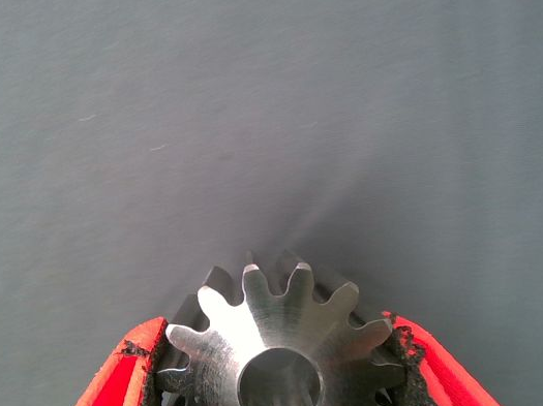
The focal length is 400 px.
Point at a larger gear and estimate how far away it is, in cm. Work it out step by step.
Position in the image: (281, 379)
Endpoints: (162, 370), (400, 366)
Size in the image = √((400 - 162)² + (370 - 366)²) = 238 px
Actual size ≈ 4.6 cm
Distance from the camera = focal length · actual size / size in the image = 400 · 4.6 / 238 = 7.7 cm
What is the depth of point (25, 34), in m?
0.130
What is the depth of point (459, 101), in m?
0.139
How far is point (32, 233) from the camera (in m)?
0.134
